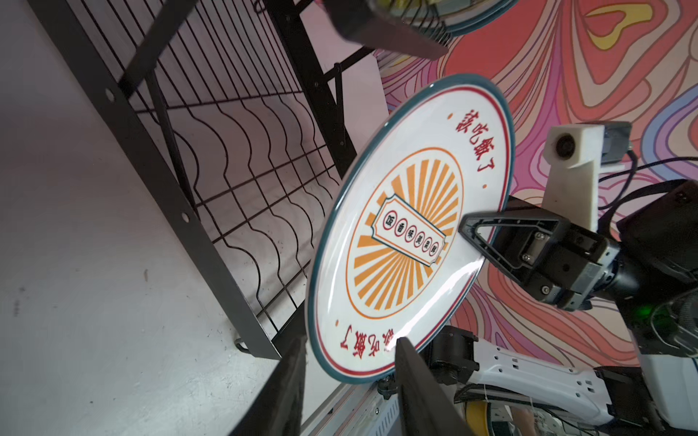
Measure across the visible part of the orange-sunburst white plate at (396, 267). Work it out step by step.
Physical size ≈ 18.3 cm
Edge pixels: (344, 381), (476, 76)
Size in the image = √((476 - 344)² + (381 - 76)²) = 332 px
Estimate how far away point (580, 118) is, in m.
0.57
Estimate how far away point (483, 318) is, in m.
0.72
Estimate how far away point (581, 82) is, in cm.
56.9
